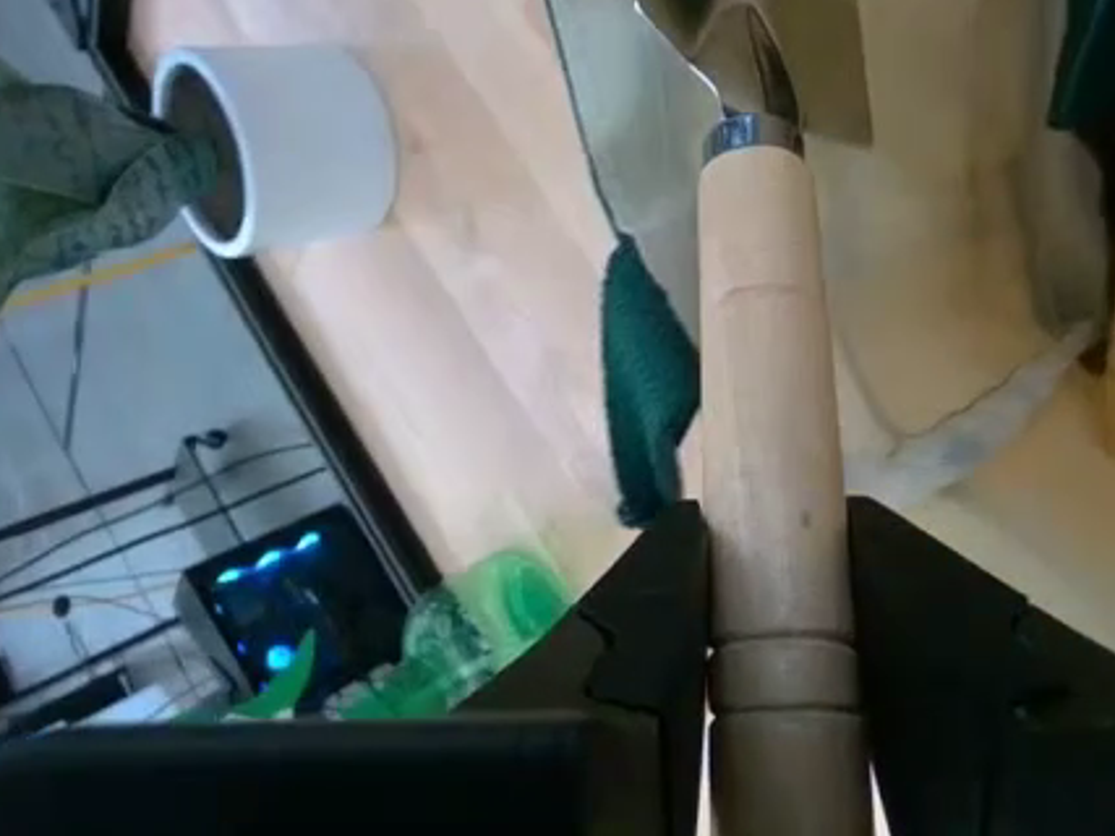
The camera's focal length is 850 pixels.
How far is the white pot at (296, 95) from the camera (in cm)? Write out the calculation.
Actual size ≈ 8.9 cm
Edge pixels: (259, 48), (295, 246)
Size in pixels = √((295 − 259)² + (246 − 48)²) = 201 px
Depth = focal length × actual size ÷ size in pixels = 850 × 8.9 ÷ 201 = 37.6 cm
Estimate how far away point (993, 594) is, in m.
0.076
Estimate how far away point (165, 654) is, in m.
2.881
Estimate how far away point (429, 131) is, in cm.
39.0
